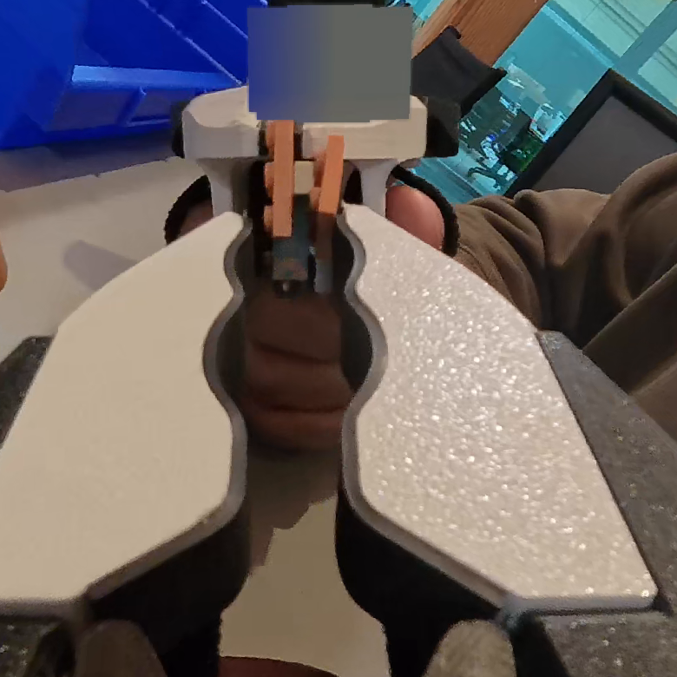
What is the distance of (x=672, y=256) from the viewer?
38.2 centimetres

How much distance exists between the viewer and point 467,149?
15.479 feet

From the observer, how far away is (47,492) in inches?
2.90

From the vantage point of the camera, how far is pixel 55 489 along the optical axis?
0.243 ft

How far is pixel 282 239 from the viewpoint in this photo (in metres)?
0.132

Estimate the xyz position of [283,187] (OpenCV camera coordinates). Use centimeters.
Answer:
(-1.0, -2.9, 12.7)

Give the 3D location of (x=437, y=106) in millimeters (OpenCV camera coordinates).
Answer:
(28, -69, 196)

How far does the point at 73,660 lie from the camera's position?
6.6 centimetres

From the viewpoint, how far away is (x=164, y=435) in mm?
80

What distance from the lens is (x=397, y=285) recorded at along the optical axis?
0.345 feet

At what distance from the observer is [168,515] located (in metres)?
0.072

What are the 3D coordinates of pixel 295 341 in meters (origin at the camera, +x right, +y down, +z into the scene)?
(-0.014, -0.002, 0.232)
